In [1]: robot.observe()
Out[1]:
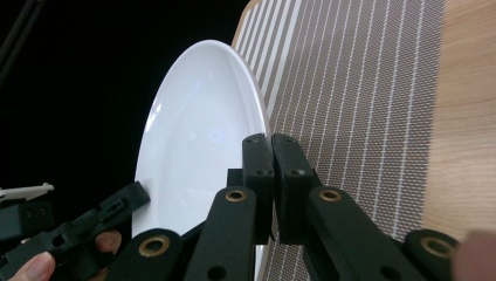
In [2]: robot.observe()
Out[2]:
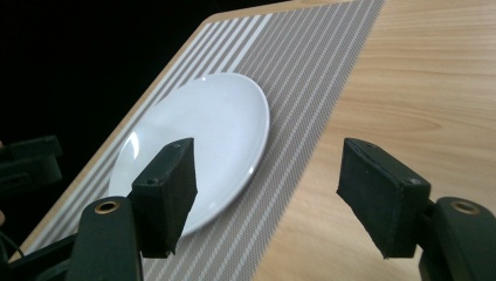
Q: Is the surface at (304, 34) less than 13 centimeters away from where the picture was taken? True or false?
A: false
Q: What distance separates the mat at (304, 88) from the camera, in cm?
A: 25.0 centimeters
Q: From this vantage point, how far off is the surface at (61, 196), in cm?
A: 36.7 centimeters
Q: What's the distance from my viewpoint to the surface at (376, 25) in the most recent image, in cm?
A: 25.1 centimeters
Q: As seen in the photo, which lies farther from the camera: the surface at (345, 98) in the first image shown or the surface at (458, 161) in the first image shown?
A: the surface at (345, 98) in the first image shown
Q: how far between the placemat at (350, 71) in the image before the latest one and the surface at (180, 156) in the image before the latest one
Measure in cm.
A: 15.7 centimeters
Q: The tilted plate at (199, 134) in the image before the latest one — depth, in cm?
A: 20.4 centimeters
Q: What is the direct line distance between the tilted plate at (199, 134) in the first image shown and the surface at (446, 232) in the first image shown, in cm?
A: 16.5 centimeters
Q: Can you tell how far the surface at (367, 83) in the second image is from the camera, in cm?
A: 21.8 centimeters
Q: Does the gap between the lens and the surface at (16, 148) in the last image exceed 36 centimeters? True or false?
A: false
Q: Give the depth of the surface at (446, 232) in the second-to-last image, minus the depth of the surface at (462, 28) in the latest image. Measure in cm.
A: -8.3 centimeters
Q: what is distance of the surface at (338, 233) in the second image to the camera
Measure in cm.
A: 16.5 centimeters
